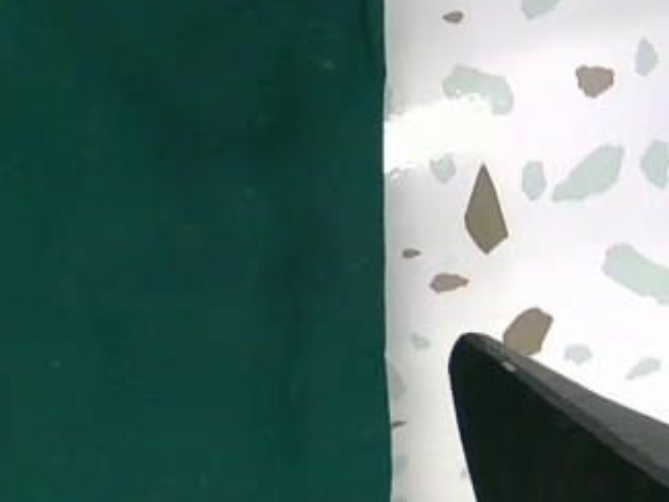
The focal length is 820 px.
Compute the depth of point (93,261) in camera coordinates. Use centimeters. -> 21.9 cm
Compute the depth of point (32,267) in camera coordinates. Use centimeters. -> 21.6 cm
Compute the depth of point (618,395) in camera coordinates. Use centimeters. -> 27.9 cm
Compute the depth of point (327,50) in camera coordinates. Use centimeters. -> 20.9 cm
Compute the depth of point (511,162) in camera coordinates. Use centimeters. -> 23.6 cm
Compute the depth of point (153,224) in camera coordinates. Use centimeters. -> 21.9 cm
